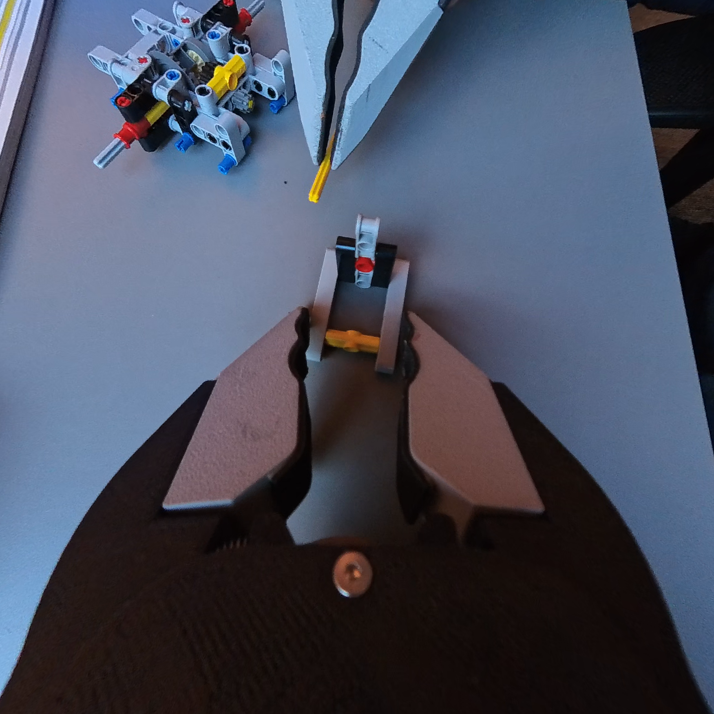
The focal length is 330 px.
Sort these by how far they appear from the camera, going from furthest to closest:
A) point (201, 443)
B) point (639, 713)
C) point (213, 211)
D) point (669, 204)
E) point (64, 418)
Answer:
point (669, 204) > point (213, 211) > point (64, 418) > point (201, 443) > point (639, 713)

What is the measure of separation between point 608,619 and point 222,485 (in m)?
0.07

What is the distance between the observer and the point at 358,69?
0.388ft

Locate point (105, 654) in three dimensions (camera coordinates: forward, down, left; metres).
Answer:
(0.044, 0.038, 0.032)

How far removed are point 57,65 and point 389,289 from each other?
22.3 centimetres

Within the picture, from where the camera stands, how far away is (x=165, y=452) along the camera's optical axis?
74 millimetres

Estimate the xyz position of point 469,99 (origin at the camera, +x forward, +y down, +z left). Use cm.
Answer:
(18.6, -15.1, -6.6)

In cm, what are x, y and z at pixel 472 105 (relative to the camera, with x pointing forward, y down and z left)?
(18.5, -14.7, -6.7)

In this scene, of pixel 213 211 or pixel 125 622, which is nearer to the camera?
pixel 125 622

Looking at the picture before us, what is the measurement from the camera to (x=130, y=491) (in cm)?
6.6

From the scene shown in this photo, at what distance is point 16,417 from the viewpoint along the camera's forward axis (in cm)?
13.7

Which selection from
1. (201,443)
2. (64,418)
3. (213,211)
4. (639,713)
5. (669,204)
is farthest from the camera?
(669,204)

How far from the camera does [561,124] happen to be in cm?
18.6

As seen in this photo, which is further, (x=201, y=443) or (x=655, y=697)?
(x=201, y=443)

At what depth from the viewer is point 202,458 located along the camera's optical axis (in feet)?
0.24

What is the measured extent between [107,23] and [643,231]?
324 millimetres

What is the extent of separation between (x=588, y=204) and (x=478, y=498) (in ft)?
0.61

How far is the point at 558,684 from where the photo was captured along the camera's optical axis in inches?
1.64

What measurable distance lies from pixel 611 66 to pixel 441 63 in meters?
0.11

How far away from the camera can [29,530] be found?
0.13 m

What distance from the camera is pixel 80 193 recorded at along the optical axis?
0.16 metres

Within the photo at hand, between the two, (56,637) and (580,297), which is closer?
(56,637)
